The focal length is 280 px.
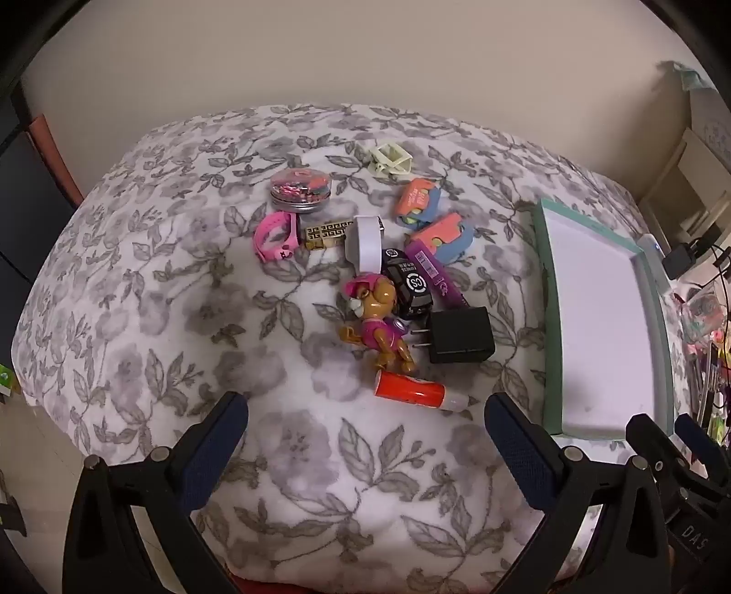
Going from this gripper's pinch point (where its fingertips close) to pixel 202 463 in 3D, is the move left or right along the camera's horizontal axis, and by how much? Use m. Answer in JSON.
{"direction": "left", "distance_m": 0.050}

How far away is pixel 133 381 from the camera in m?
0.210

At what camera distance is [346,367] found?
228mm

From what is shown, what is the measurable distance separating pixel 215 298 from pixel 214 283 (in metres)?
0.018

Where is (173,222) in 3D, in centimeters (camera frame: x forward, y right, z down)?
(29.6, -25.2, -12.1)

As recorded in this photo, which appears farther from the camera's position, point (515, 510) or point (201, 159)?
point (201, 159)

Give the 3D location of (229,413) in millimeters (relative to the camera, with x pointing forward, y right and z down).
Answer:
(91, -50, 37)

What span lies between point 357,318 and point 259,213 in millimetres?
178

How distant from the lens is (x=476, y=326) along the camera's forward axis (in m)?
0.215

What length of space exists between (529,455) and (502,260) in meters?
0.256

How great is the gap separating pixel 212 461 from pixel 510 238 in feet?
1.136

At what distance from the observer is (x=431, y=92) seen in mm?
404

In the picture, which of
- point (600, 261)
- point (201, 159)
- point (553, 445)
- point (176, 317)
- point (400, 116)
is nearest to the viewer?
point (553, 445)

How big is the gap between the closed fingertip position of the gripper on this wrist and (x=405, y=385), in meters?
0.076

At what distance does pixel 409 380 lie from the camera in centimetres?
20.1

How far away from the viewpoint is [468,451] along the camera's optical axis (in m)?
0.197

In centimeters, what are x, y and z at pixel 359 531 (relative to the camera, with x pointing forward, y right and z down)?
(16.8, -0.3, 16.6)

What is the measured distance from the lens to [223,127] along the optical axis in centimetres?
42.4

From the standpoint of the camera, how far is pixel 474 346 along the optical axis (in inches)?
8.18

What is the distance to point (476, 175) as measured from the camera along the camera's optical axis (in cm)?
34.3

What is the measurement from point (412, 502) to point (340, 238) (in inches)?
9.80

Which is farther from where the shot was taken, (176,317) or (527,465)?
(176,317)

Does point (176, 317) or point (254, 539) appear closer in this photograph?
point (254, 539)

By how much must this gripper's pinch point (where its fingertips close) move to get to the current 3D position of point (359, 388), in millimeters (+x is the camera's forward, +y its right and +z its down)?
(90, -4, 25)

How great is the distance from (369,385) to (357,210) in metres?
0.195

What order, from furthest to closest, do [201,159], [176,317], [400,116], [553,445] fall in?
[400,116]
[201,159]
[176,317]
[553,445]

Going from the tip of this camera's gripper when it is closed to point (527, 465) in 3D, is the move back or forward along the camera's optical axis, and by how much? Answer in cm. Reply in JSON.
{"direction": "back", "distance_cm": 6.0}
